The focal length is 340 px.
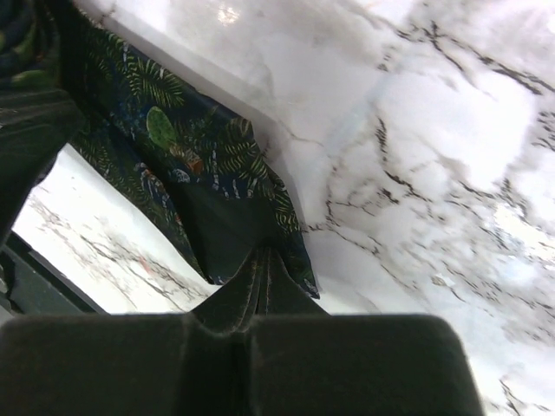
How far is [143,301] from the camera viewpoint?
22.9cm

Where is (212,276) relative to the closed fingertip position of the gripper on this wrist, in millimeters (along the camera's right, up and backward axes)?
(-28, -15, -24)

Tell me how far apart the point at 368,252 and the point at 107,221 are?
0.501 feet

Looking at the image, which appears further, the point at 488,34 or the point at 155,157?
the point at 155,157

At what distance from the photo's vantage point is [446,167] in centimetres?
10.3

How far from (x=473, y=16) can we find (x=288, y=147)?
0.065 meters

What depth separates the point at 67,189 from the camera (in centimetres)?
20.3

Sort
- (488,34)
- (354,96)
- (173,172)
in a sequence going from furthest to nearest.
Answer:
(173,172) > (354,96) > (488,34)

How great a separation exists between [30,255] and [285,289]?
0.954 feet

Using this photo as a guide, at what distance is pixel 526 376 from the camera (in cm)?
12.6

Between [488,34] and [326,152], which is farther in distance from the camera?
[326,152]

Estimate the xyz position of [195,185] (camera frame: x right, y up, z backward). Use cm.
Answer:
(-3.6, 1.0, -14.4)

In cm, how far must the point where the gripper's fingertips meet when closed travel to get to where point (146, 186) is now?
6.3

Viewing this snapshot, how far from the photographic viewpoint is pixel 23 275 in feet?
1.012

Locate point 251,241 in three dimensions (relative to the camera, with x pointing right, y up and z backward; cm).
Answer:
(-1.2, -1.4, -14.8)

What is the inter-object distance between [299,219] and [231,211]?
29 millimetres

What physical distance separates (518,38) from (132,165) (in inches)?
5.72

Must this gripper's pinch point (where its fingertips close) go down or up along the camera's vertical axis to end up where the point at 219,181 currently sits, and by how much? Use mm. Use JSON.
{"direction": "up", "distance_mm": 31}

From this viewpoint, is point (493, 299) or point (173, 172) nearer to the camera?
point (493, 299)

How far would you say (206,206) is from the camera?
0.149 metres

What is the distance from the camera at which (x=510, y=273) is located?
0.110 metres

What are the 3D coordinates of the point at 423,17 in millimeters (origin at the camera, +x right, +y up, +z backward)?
(37, 50, -87)

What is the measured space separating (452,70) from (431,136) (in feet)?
0.061

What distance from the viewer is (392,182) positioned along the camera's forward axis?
0.368 feet

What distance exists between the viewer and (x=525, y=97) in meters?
0.086

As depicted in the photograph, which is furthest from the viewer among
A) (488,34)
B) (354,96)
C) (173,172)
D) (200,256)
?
(200,256)

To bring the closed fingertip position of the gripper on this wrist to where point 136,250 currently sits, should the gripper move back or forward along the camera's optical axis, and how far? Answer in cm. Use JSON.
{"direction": "forward", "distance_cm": 5.3}
